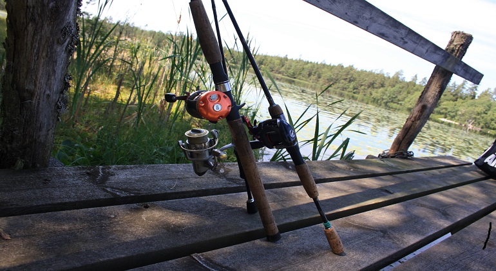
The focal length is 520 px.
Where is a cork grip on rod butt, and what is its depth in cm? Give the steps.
Pixel: (253, 178)
Opposite edges: (234, 121), (275, 240)
Apparent span = sqrt((275 - 234)**2 + (240 - 121)**2) = 126 px
True span ~ 25.0 cm
Depth = focal length * true span / apparent span = 520 * 25.0 / 126 = 103.2 cm
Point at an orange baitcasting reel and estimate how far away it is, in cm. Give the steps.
Pixel: (205, 104)
Opposite edges: (165, 97), (230, 108)
Apparent span = sqrt((230 - 165)**2 + (108 - 97)**2) = 66 px
True span ~ 12.2 cm
Depth = focal length * true span / apparent span = 520 * 12.2 / 66 = 96.1 cm
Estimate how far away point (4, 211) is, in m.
0.981
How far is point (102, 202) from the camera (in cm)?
107.1
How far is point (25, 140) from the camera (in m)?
1.102
